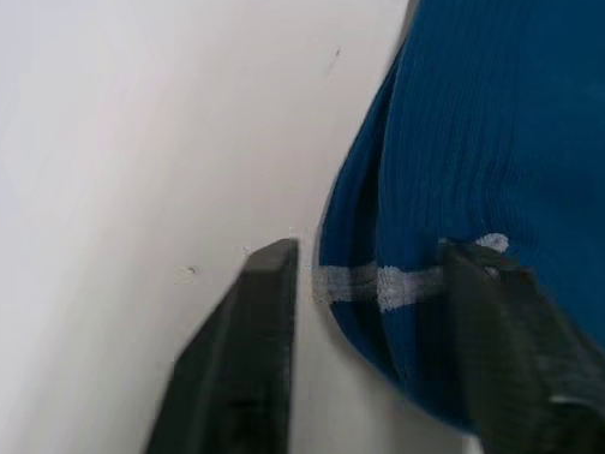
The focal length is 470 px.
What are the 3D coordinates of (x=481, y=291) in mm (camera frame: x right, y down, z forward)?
(28, 10, 74)

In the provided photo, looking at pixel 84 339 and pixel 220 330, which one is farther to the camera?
pixel 84 339

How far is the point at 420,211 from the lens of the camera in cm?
10.0

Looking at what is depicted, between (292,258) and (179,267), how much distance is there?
37 millimetres

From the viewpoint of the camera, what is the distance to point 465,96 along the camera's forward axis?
4.28 inches

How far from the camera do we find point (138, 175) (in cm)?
12.1

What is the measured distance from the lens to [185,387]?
0.065 metres

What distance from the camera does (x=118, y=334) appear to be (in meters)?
0.108

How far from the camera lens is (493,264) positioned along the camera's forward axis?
0.081 meters

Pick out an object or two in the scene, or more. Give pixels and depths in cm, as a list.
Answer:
- socks (519, 100): 11.0 cm

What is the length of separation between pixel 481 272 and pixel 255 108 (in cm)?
7.5

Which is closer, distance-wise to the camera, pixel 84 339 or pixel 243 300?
pixel 243 300

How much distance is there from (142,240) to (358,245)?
0.052 m

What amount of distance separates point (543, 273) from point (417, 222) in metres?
0.029

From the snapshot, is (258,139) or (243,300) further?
(258,139)

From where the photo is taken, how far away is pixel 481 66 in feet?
0.369

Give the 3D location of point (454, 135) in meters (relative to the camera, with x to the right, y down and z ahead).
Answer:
(0.035, -0.021, 0.105)

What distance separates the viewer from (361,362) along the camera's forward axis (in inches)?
4.17
